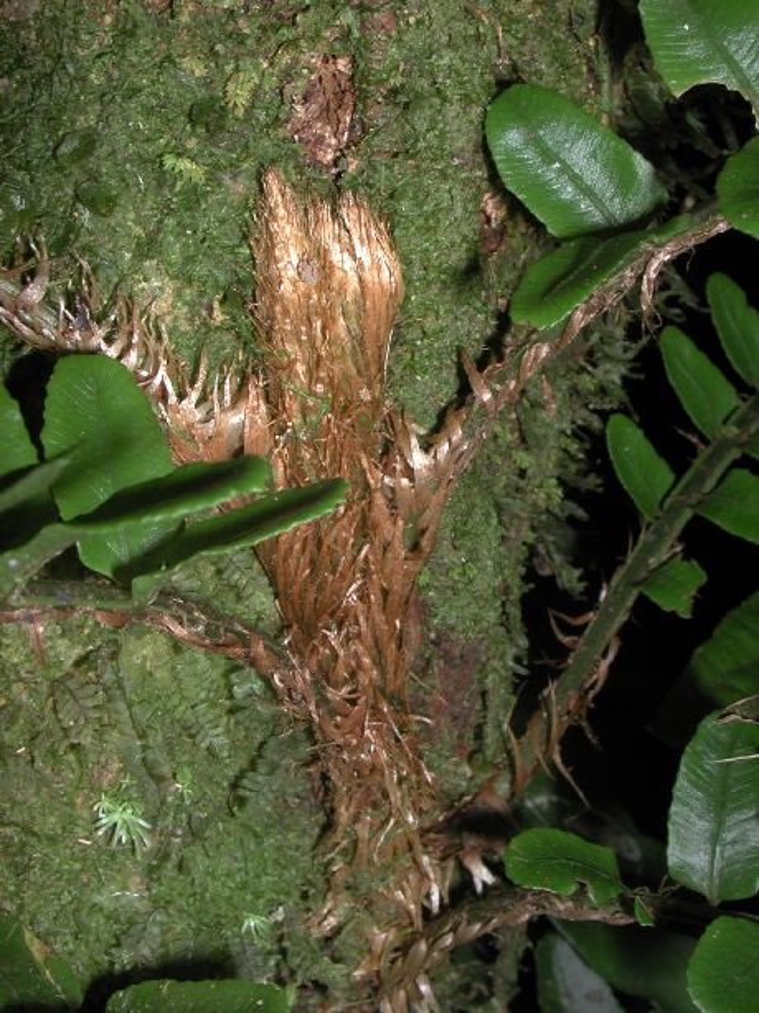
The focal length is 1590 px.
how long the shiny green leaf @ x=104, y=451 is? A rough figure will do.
44 millimetres
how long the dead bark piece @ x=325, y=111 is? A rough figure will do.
27 millimetres
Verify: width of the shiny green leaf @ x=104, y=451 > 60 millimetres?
nope
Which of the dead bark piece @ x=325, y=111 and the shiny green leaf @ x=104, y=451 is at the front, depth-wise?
the shiny green leaf
